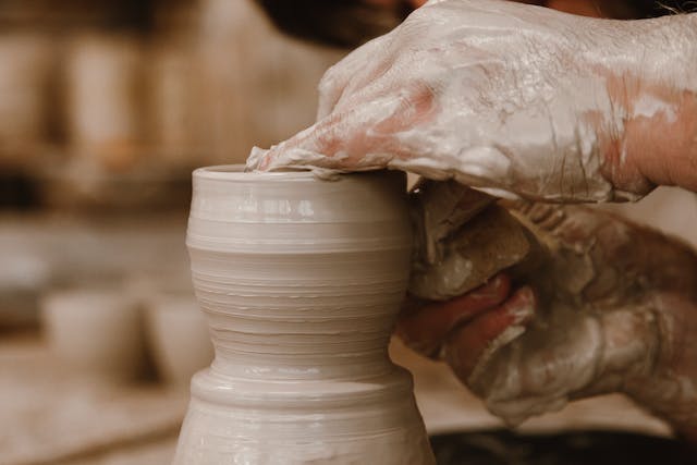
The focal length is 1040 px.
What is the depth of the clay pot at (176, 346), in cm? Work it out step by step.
Opposite edges: (163, 294), (186, 386)
Actual size ~ 23.1 cm
Size in the image = sqrt((186 - 163)**2 + (386 - 294)**2) = 95 px
Depth = focal length * actual size / size in the image = 1040 * 23.1 / 95 = 252.9 cm
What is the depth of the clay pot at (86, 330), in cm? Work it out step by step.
Opposite edges: (43, 333), (143, 333)
Actual size ~ 25.3 cm
Size in the image = 143 - 43 = 100 px
Depth = focal length * actual size / size in the image = 1040 * 25.3 / 100 = 263.1 cm
